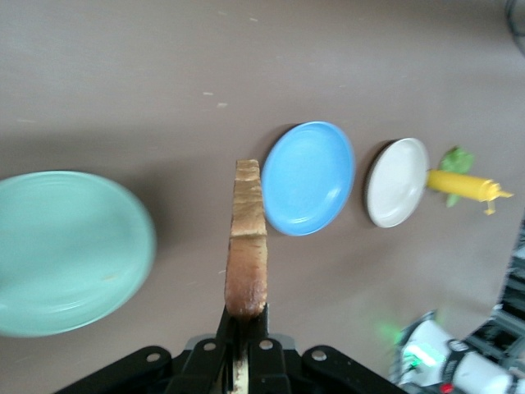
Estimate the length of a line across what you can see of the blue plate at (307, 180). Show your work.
Actual span ≈ 19.8 cm
Edge pixels: (308, 122), (308, 233)
Span in the image = 233 − 122 = 111 px
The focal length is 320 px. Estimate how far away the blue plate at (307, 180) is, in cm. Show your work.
Distance from the camera = focal length × actual span / span in the image = 320 × 19.8 / 111 = 57.1 cm
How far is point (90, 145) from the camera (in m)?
0.372
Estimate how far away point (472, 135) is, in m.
0.837
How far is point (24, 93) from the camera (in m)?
0.327
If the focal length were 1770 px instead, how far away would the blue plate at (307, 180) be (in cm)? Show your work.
Distance from the camera = focal length × actual span / span in the image = 1770 × 19.8 / 111 = 315.7 cm
